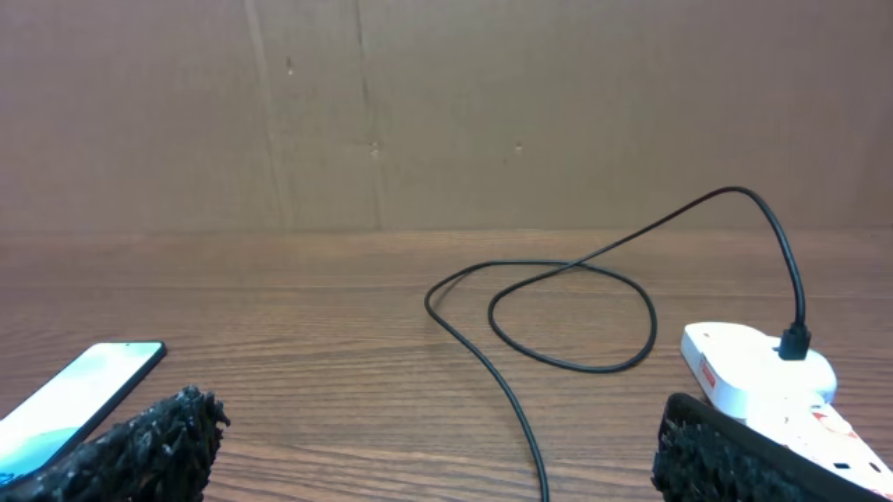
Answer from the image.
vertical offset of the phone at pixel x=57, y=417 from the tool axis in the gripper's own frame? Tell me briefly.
You'd move 7.4 in down.
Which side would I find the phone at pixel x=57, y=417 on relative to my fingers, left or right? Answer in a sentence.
Measured against the claw, the phone at pixel x=57, y=417 lies left.
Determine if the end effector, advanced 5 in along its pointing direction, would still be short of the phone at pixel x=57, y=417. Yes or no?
yes
